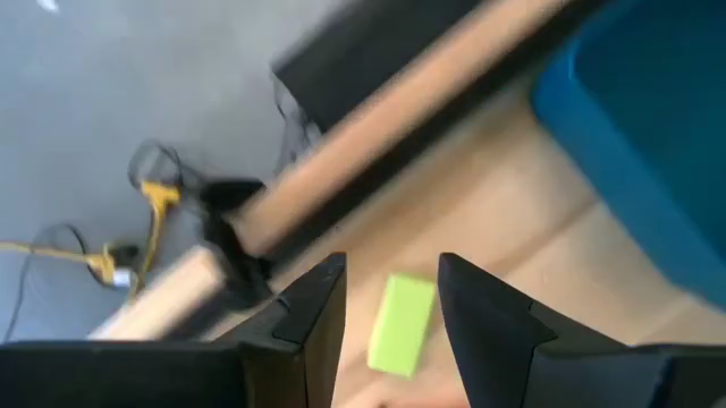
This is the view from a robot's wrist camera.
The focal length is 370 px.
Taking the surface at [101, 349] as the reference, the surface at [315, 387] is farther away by 3.6 centimetres.
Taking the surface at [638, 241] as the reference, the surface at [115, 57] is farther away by 40.1 centimetres.
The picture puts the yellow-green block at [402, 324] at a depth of 22.4 centimetres.
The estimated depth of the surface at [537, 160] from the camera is 23.1 centimetres.
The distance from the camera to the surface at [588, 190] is 23.1 centimetres.
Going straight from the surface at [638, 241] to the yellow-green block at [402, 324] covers 15.9 centimetres.
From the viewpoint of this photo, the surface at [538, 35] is 21.6 centimetres away.
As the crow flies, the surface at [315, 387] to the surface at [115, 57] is 76.4 centimetres.
